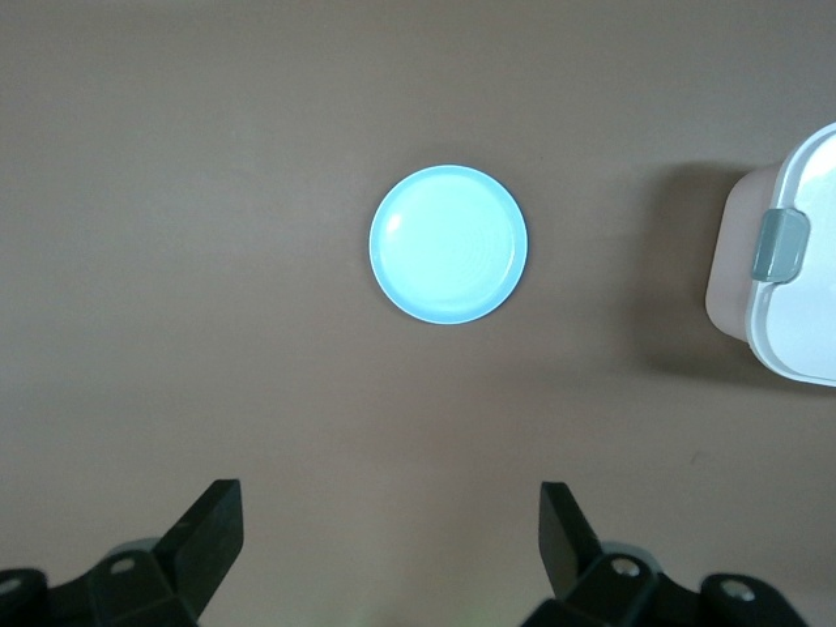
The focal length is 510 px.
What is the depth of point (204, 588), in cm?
12.4
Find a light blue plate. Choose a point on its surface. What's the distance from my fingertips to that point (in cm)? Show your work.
Where the fingertips would meet: at (390, 510), depth: about 16.4 cm
Light blue plate: at (448, 241), depth: about 60.6 cm
Ahead = object depth - fingertip depth = 60.6 - 16.4 = 44.2 cm
Right of the fingertips: about 4.2 cm
Down from the fingertips: about -15.6 cm
Straight-line distance = sqrt(ahead^2 + right^2 + down^2) = sqrt(44.2^2 + 4.2^2 + (-15.6)^2) = 47.1 cm
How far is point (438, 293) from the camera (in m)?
0.618
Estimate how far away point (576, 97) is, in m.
0.586
